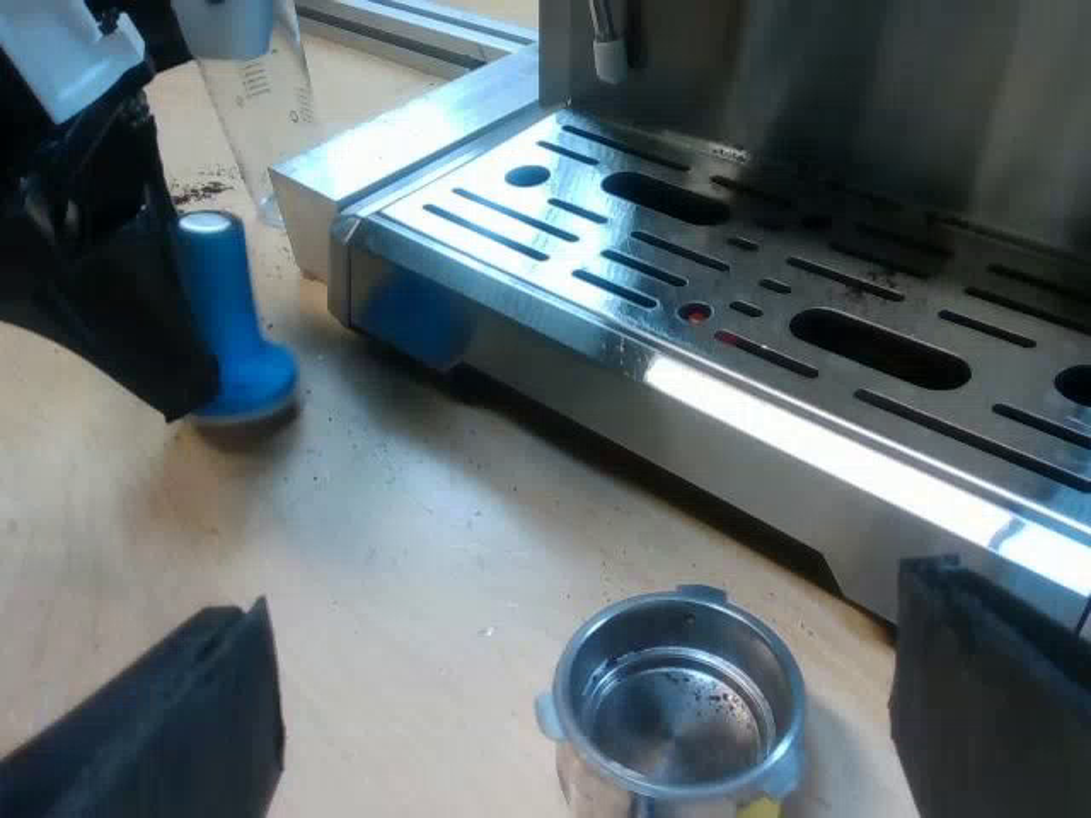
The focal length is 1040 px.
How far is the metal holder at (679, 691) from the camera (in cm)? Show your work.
Actual span ≈ 6.6 cm
Edge pixels: (537, 701), (805, 701)
Apparent span = 805 - 537 = 268 px
Depth = focal length · actual span / apparent span = 1040 · 6.6 / 268 = 25.6 cm
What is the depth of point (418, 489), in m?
0.365
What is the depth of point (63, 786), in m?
0.070
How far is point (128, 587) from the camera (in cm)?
34.3
